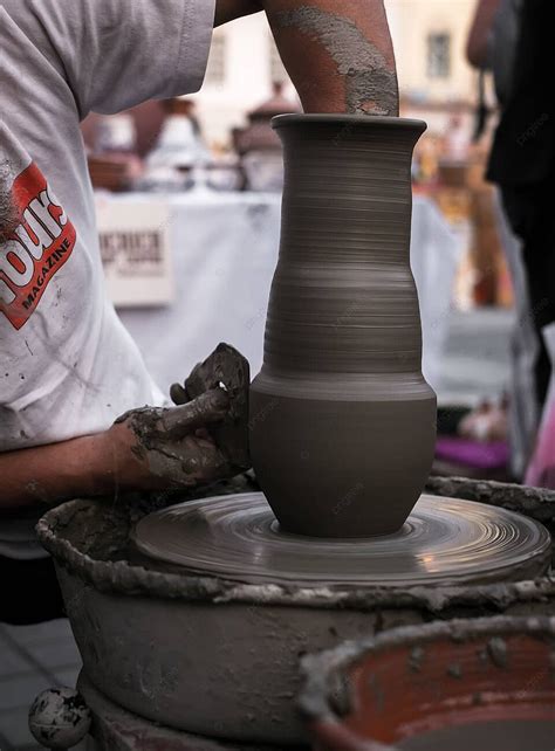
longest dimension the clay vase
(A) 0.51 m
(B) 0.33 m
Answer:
B
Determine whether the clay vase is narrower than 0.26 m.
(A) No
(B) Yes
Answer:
B
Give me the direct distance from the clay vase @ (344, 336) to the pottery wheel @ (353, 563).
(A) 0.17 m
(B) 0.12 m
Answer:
A
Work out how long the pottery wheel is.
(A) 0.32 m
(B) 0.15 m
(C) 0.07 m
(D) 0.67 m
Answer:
A
